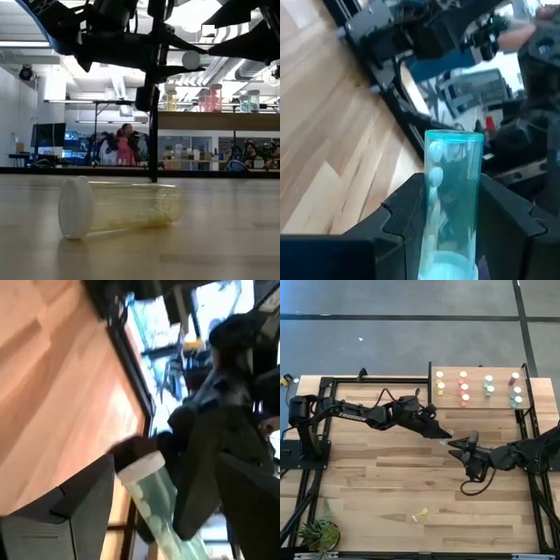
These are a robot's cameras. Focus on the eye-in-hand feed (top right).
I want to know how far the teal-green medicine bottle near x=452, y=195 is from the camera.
3.6 in
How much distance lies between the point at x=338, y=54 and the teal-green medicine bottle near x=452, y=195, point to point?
14.3 in
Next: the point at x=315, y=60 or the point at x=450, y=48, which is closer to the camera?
the point at x=315, y=60
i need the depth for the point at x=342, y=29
15.6 in
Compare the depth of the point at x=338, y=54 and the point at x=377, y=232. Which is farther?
the point at x=338, y=54
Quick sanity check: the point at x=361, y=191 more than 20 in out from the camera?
no
